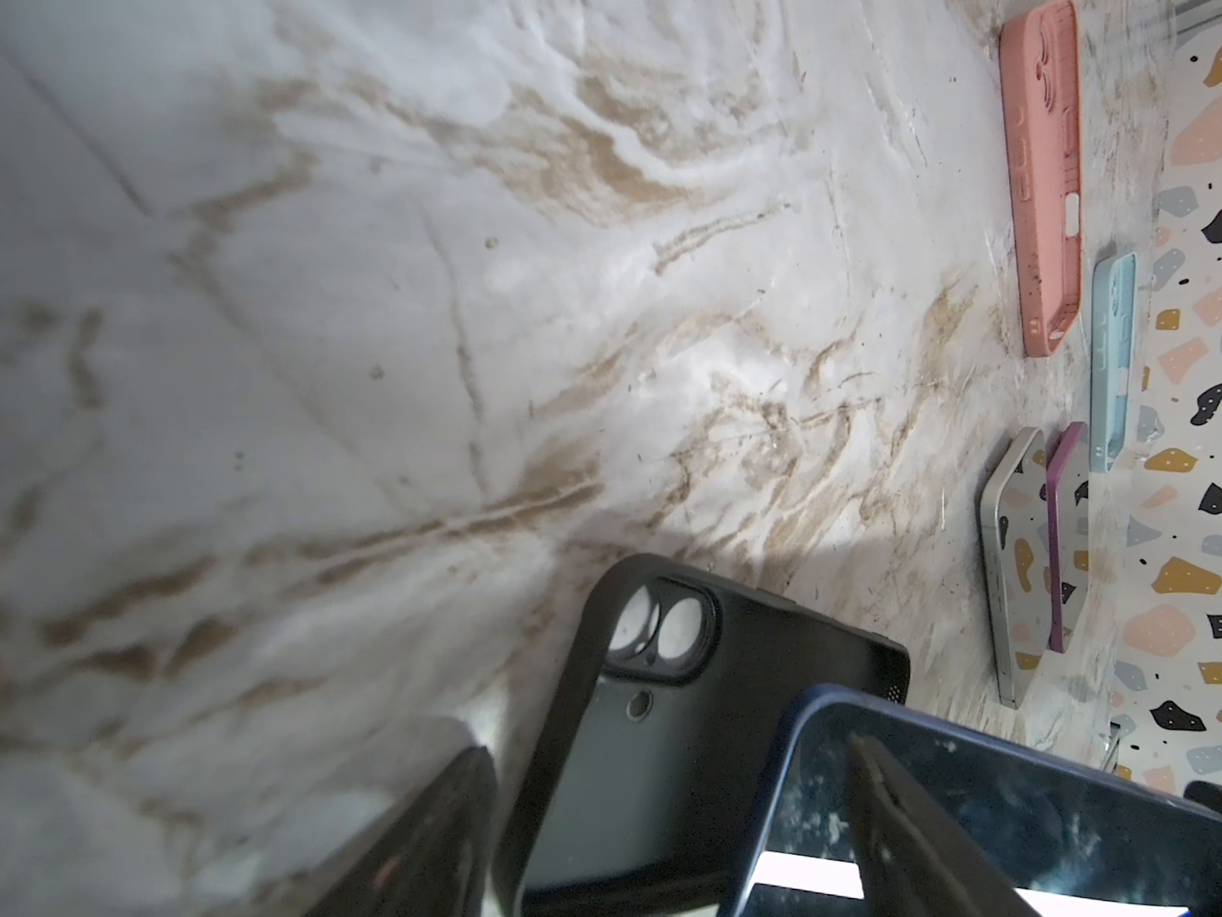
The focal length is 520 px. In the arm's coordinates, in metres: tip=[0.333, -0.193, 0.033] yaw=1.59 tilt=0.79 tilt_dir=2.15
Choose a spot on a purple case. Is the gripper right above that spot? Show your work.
Purple case: pixel (1072, 453)
Going straight down, the gripper lands at: (599, 732)
Gap right in the image: about 0.341 m
Gap up in the image: about 0.049 m
Image right, in the arm's axes = (cos(yaw), sin(yaw)) = (cos(1.59), sin(1.59)) = (-0.019, 1.000)
Image up, in the arm's axes = (-sin(yaw), cos(yaw)) = (-1.000, -0.019)
Move = gap right * image right + gap up * image up = 0.341 * (-0.019, 1.000) + 0.049 * (-1.000, -0.019) = (-0.055, 0.340) m
Target = tip + move = (0.333, -0.193) + (-0.055, 0.340) = (0.278, 0.147) m
Distance to move = sqrt((-0.055)^2 + 0.340^2) = 0.344 m
Lined up (within 0.02 m)? 0.344 >= 0.02, so no
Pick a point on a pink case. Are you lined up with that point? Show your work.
Pink case: pixel (1037, 40)
Going straight down, the gripper lands at: (599, 732)
Gap right in the image: about 0.230 m
Gap up in the image: about 0.226 m
Image right, in the arm's axes = (cos(yaw), sin(yaw)) = (cos(1.59), sin(1.59)) = (-0.019, 1.000)
Image up, in the arm's axes = (-sin(yaw), cos(yaw)) = (-1.000, -0.019)
Move = gap right * image right + gap up * image up = 0.230 * (-0.019, 1.000) + 0.226 * (-1.000, -0.019) = (-0.230, 0.226) m
Target = tip + move = (0.333, -0.193) + (-0.230, 0.226) = (0.103, 0.033) m
Distance to move = sqrt((-0.230)^2 + 0.226^2) = 0.322 m
Lined up (within 0.02 m)? 0.322 >= 0.02, so no
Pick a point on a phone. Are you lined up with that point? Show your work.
Phone: pixel (1011, 504)
Going straight down, the gripper lands at: (599, 732)
Gap right in the image: about 0.235 m
Gap up in the image: about 0.028 m
Image right, in the arm's axes = (cos(yaw), sin(yaw)) = (cos(1.59), sin(1.59)) = (-0.019, 1.000)
Image up, in the arm's axes = (-sin(yaw), cos(yaw)) = (-1.000, -0.019)
Move = gap right * image right + gap up * image up = 0.235 * (-0.019, 1.000) + 0.028 * (-1.000, -0.019) = (-0.032, 0.234) m
Target = tip + move = (0.333, -0.193) + (-0.032, 0.234) = (0.301, 0.041) m
Distance to move = sqrt((-0.032)^2 + 0.234^2) = 0.236 m
Lined up (within 0.02 m)? 0.236 >= 0.02, so no
